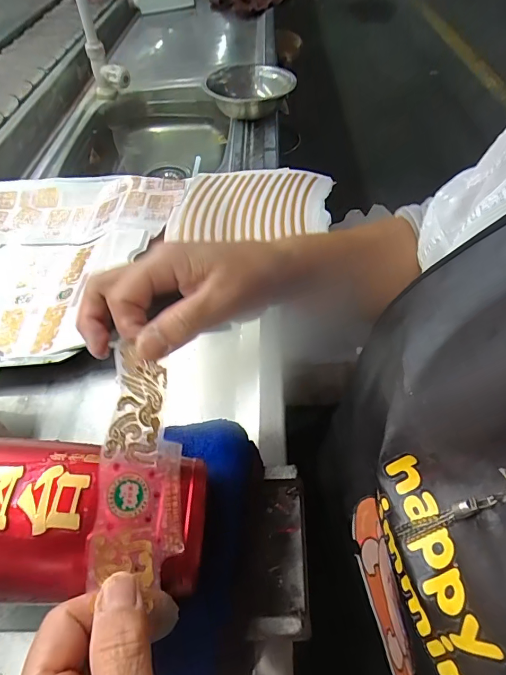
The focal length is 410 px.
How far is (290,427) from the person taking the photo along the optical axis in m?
0.379

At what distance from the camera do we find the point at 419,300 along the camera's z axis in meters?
0.250

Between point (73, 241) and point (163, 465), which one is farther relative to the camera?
point (73, 241)

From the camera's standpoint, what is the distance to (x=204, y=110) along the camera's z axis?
938 mm

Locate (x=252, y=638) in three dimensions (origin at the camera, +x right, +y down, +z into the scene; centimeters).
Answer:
(0.0, 18.6, 25.2)

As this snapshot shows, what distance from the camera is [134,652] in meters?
0.156

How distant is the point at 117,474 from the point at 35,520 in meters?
0.043

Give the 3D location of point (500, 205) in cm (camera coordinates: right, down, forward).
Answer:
(13.7, -7.3, 22.6)

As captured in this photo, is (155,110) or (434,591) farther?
(155,110)

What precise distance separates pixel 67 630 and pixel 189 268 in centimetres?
18.0

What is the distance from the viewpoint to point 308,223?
20.73 inches

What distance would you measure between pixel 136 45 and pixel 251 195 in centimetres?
115.4

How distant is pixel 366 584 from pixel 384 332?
7.75 inches

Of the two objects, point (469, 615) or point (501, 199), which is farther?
point (501, 199)

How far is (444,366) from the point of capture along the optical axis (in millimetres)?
199

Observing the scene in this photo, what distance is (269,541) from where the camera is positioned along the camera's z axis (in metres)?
0.289

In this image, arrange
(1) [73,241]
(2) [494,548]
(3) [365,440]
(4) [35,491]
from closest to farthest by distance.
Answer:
(2) [494,548], (4) [35,491], (3) [365,440], (1) [73,241]

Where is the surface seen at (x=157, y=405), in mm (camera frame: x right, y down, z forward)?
(-54, 38, 230)

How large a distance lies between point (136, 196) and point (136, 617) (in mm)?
528

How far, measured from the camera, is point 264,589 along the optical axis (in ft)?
0.889

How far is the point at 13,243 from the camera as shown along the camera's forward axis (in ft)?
1.844

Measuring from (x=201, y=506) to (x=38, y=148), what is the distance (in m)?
0.815

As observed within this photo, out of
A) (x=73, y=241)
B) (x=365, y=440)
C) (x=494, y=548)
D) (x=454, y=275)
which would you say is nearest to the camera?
(x=494, y=548)
